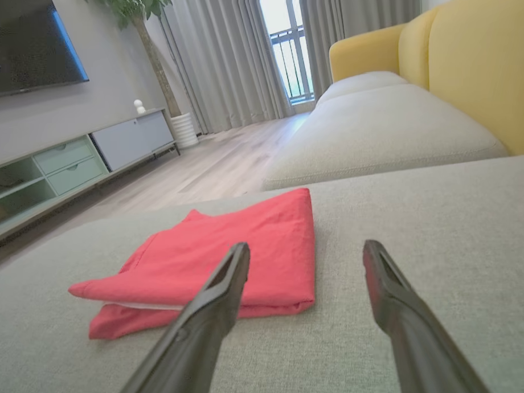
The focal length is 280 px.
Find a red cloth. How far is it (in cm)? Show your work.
Location: (163, 274)
Endpoints: (76, 296), (314, 248)
Size in pixels = √((314 − 76)² + (296 − 248)²) = 243 px
Physical size ≈ 22.2 cm
Depth = focal length × physical size / size in pixels = 280 × 22.2 / 243 = 25.6 cm
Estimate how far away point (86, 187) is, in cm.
200.5
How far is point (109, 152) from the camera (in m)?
2.18
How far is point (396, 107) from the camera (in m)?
0.88
